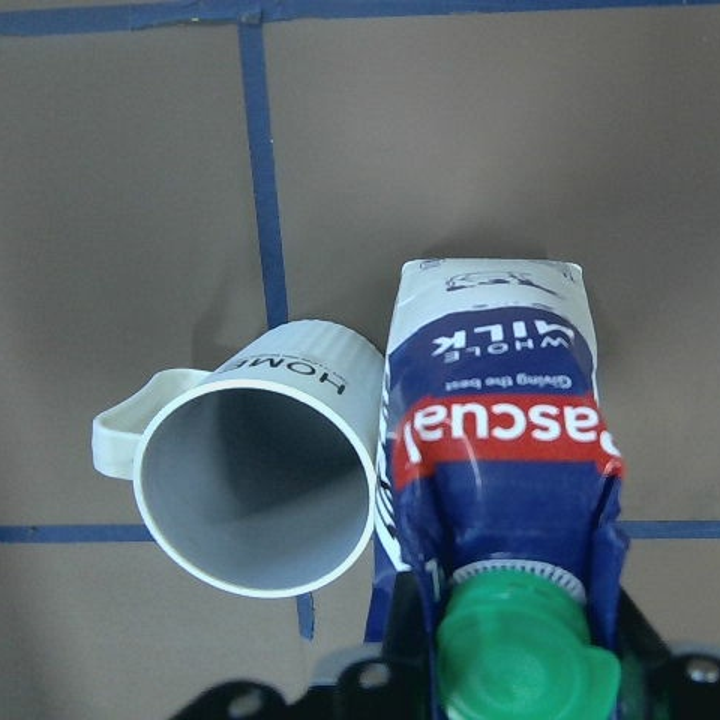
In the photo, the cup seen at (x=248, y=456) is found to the left of the gripper.
